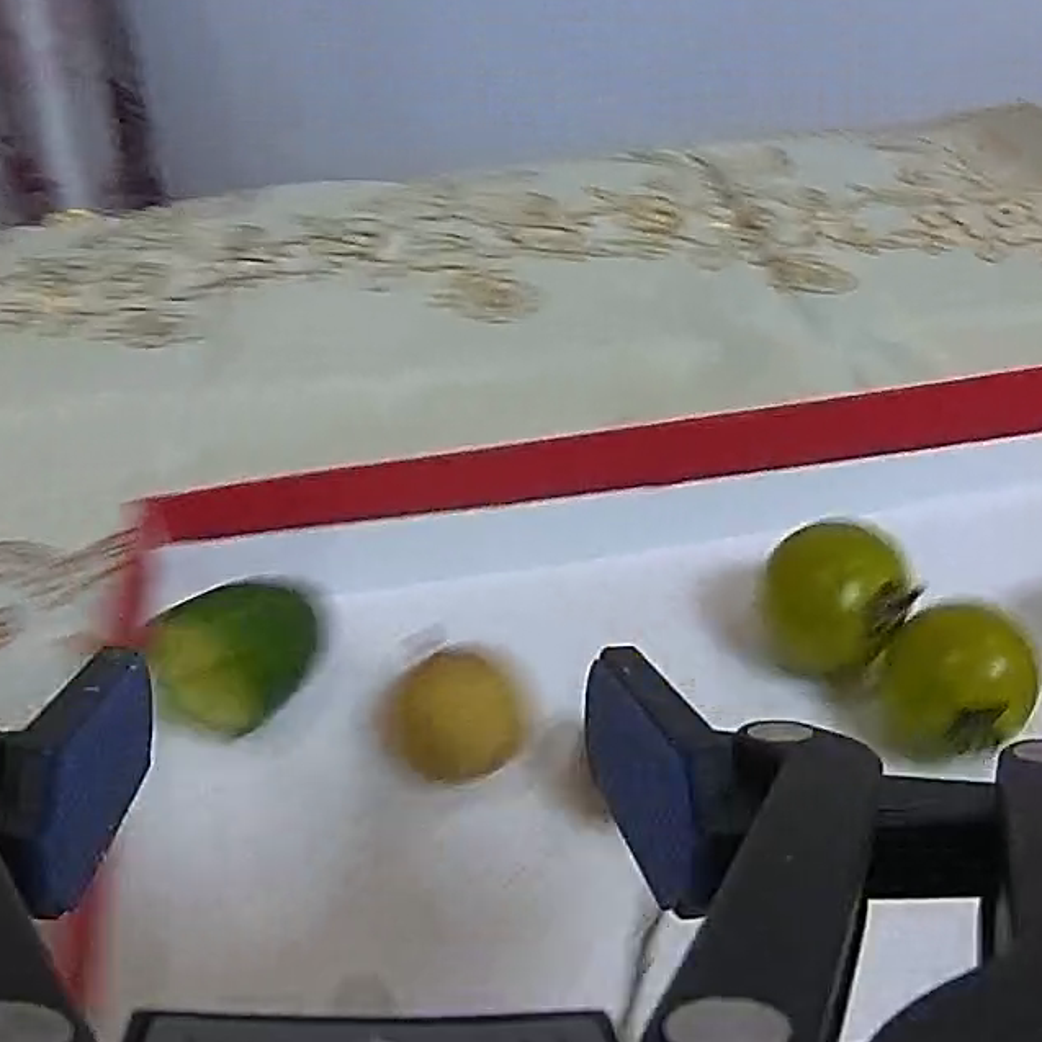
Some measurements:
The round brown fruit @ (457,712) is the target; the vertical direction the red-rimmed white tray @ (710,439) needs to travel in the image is down.
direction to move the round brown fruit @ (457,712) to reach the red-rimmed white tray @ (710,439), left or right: right
